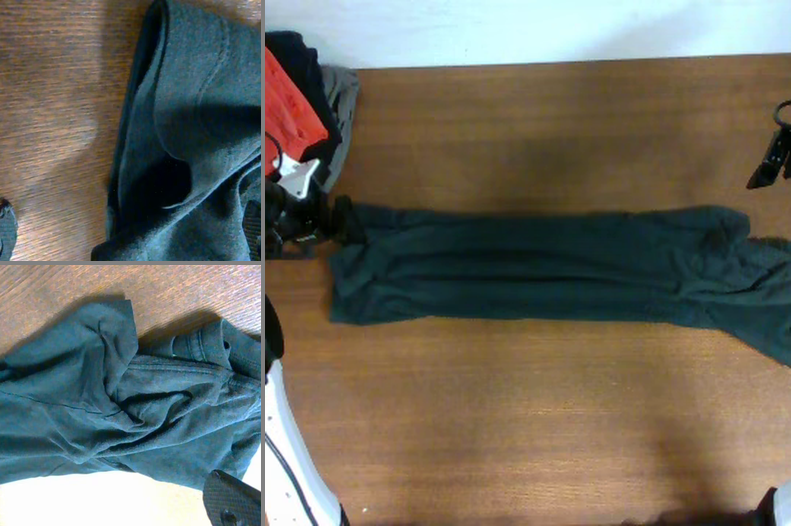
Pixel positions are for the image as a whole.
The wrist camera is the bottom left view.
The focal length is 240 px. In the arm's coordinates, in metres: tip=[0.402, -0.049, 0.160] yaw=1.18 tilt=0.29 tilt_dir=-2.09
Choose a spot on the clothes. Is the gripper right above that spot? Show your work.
Clothes: pixel (105, 416)
Going straight down, the gripper lands at: (138, 378)
Error right in the image ≈ -0.027 m
Error up in the image ≈ -0.036 m
Image right, in the arm's axes = (cos(yaw), sin(yaw)) = (cos(1.18), sin(1.18)) = (0.381, 0.925)
Image up, in the arm's axes = (-sin(yaw), cos(yaw)) = (-0.925, 0.381)
Move = error right * image right + error up * image up = -0.027 * (0.381, 0.925) + (-0.036) * (-0.925, 0.381) = (0.023, -0.039) m
New position = tip + move = (0.402, -0.049) + (0.023, -0.039) = (0.425, -0.088) m
Distance to move = sqrt(0.023^2 + (-0.039)^2) = 0.045 m
Lined up (within 0.02 m)? 0.045 >= 0.02, so no
